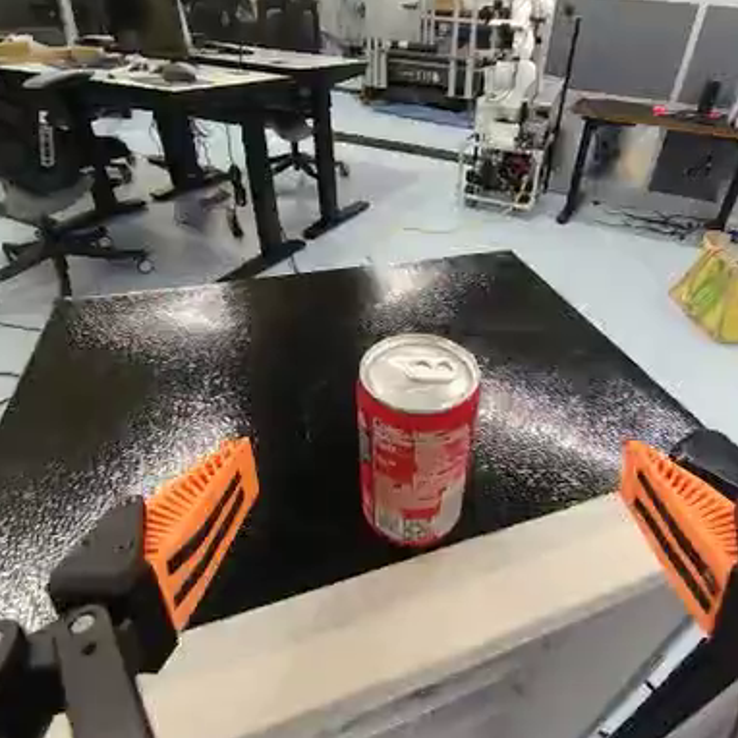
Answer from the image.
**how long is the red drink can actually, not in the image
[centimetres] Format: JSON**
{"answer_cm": 11}

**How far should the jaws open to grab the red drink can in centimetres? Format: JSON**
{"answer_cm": 5}

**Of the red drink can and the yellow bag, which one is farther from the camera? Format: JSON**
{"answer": "yellow bag"}

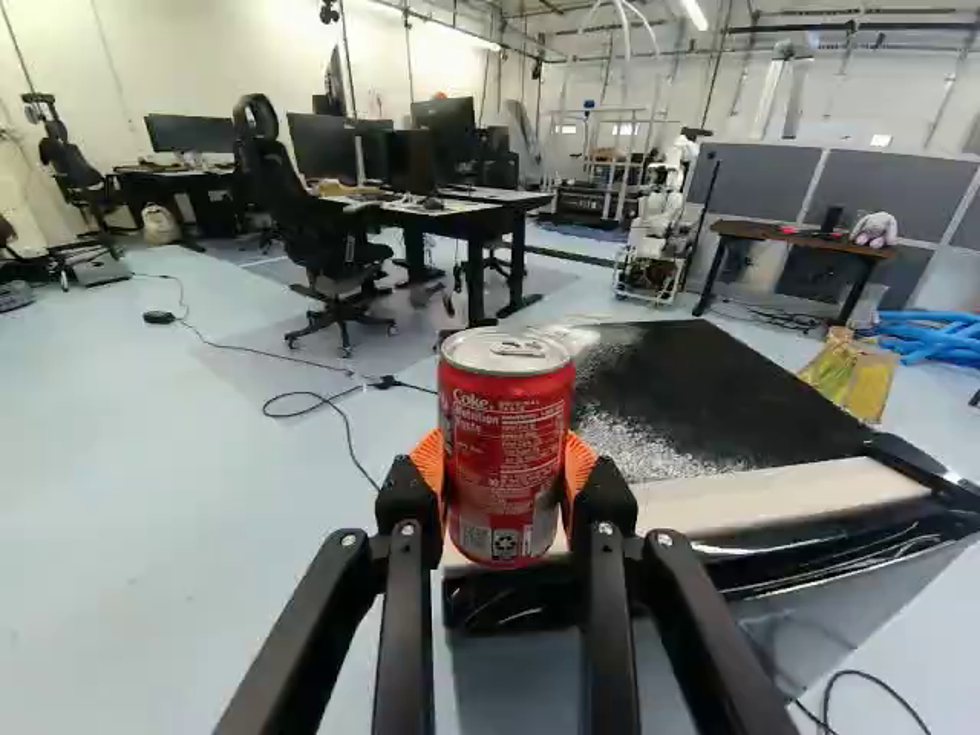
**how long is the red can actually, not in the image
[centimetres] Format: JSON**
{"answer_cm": 11}

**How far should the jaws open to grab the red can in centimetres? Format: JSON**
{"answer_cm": 5}

